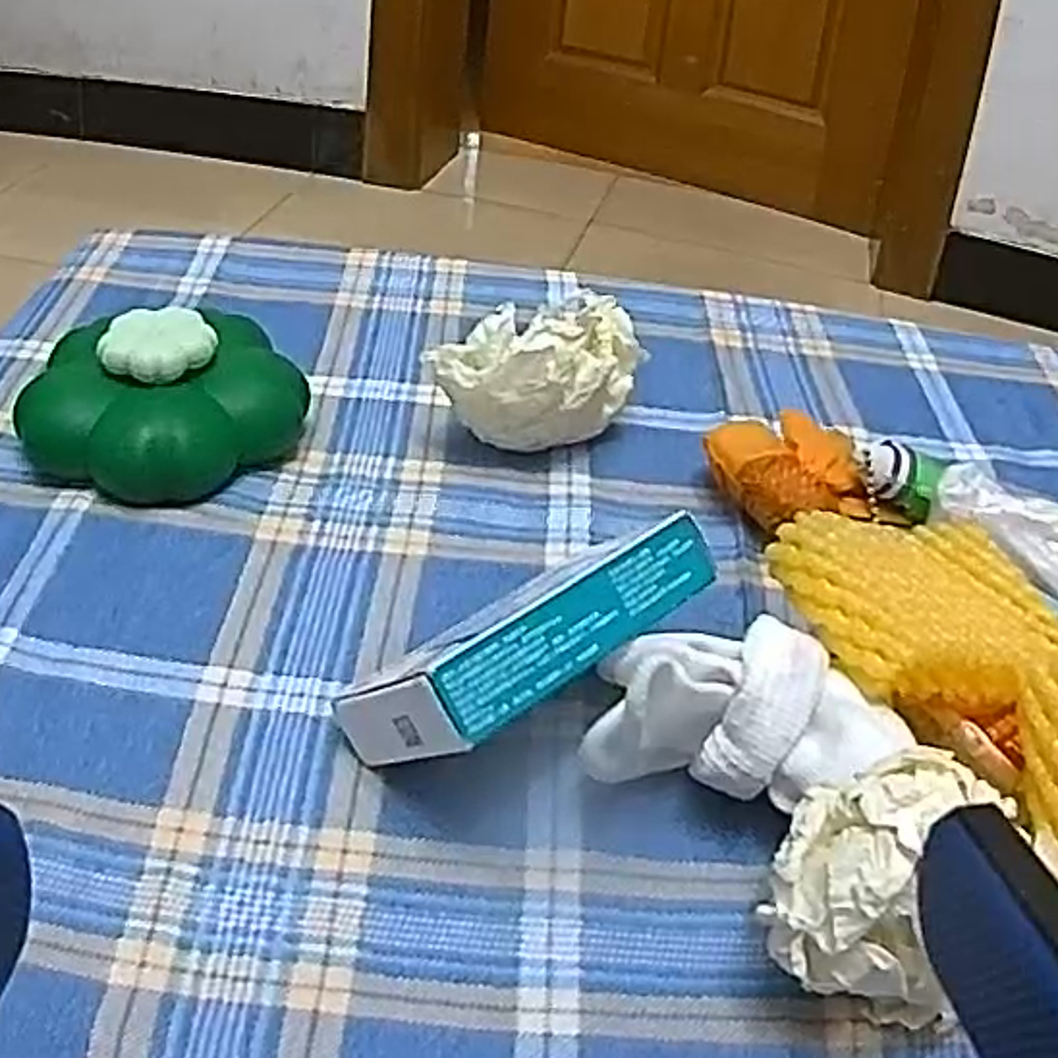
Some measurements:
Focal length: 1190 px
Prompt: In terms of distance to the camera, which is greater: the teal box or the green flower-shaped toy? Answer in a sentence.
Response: Between the teal box and the green flower-shaped toy, the more distant from the lens is the green flower-shaped toy.

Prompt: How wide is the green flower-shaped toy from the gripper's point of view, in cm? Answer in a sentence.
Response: To grasp the green flower-shaped toy, the gripper must open about 9 cm.

